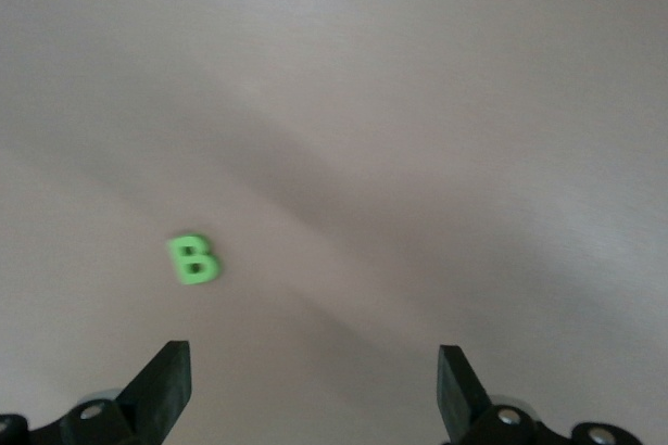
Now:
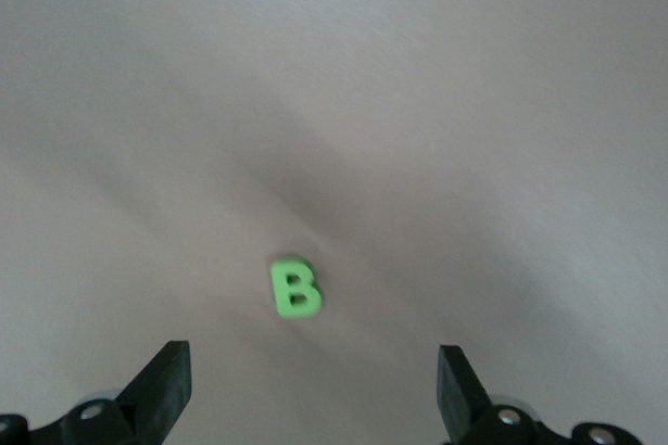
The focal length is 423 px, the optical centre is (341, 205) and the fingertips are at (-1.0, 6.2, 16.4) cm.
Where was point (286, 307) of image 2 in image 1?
[186, 276]
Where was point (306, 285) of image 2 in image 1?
[201, 255]
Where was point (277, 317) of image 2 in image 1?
[178, 284]
